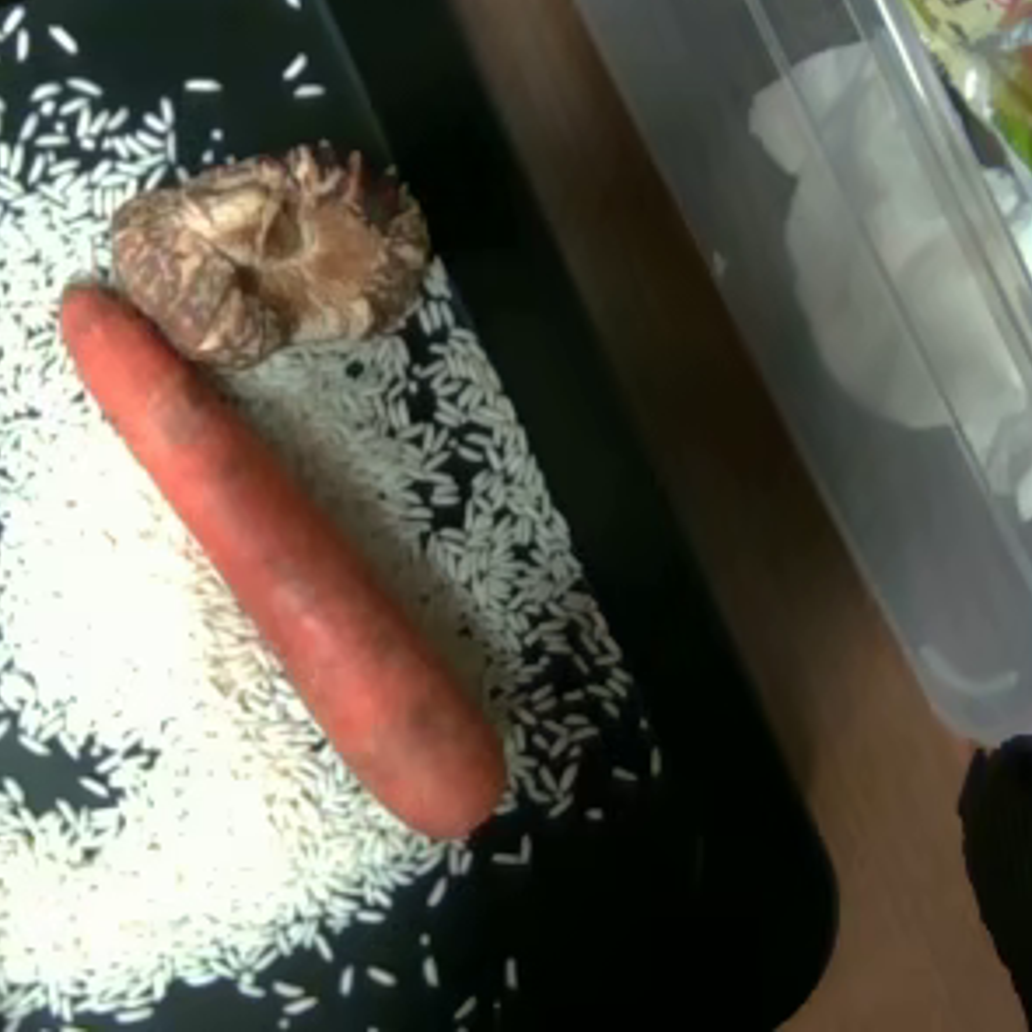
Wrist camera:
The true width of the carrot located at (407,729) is 2.3 centimetres.
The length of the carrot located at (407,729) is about 13.5 centimetres.
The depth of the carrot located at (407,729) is 22.4 centimetres.
